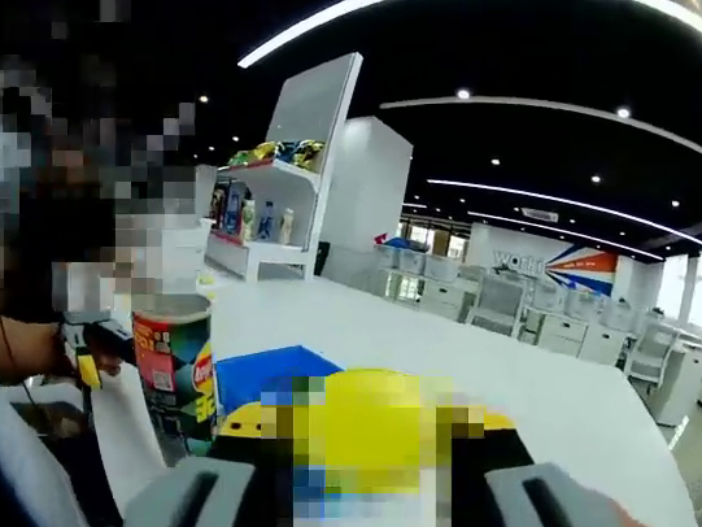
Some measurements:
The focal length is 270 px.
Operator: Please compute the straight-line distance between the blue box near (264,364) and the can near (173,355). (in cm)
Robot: 26
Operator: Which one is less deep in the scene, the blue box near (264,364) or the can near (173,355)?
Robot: can
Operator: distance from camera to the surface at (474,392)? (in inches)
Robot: 19
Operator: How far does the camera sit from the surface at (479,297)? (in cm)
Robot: 224
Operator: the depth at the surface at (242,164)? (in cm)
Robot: 134
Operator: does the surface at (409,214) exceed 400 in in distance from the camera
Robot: no
